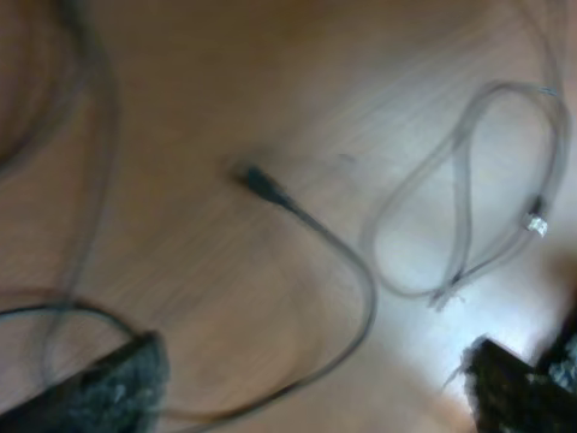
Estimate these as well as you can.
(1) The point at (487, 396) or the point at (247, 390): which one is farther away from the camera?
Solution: the point at (247, 390)
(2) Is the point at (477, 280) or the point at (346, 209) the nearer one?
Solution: the point at (346, 209)
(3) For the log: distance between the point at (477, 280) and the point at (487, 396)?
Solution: 27.3 centimetres
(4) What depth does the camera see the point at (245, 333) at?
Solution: 24.2 centimetres
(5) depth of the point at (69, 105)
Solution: 18.3 centimetres
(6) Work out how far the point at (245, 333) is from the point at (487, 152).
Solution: 23.6 centimetres
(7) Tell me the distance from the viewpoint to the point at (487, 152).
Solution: 30.6 centimetres
